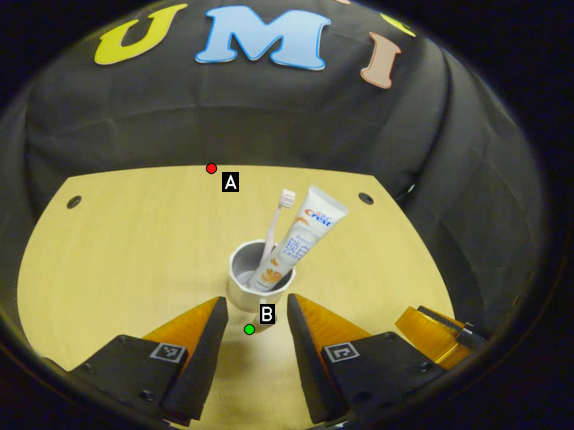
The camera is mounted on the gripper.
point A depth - 544 mm
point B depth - 240 mm
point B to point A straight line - 510 mm
